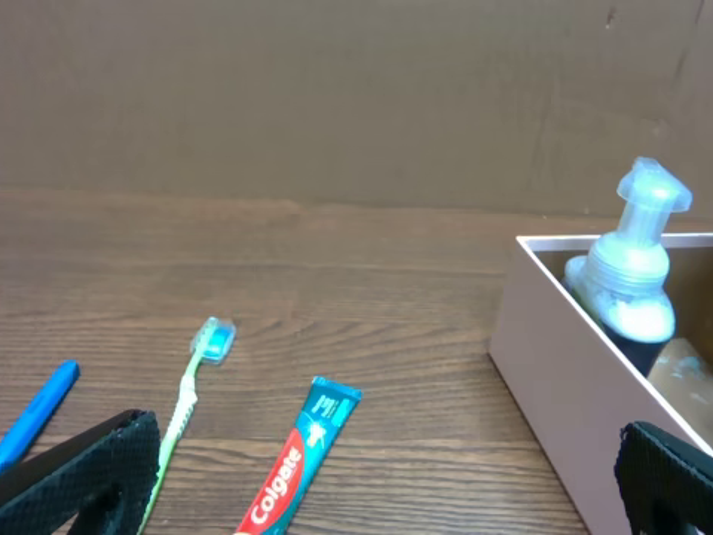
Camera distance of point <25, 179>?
0.61 m
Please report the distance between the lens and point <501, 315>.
0.35 m
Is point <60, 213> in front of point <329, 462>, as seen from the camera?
No
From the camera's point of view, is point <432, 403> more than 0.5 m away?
No
